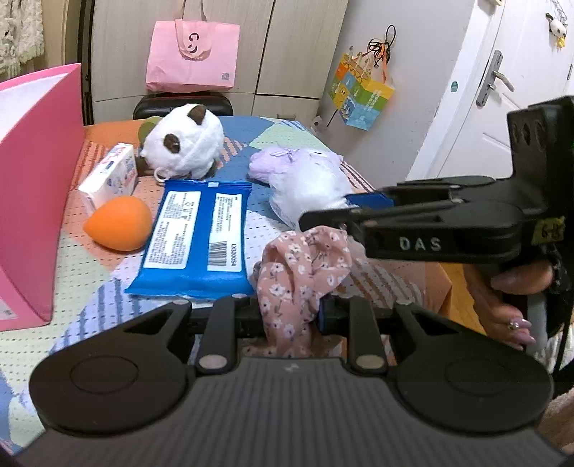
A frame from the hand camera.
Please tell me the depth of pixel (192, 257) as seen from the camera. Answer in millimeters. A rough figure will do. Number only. 170
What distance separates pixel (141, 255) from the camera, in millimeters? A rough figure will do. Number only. 178
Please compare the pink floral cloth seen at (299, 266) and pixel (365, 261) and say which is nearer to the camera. pink floral cloth seen at (299, 266)
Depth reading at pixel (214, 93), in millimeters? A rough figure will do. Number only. 884
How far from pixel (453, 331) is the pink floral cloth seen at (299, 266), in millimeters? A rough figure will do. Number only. 68
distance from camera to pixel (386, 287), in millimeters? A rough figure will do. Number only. 209
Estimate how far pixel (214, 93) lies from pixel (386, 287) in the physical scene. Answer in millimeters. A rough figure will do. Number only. 929
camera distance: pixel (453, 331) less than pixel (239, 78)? Yes.
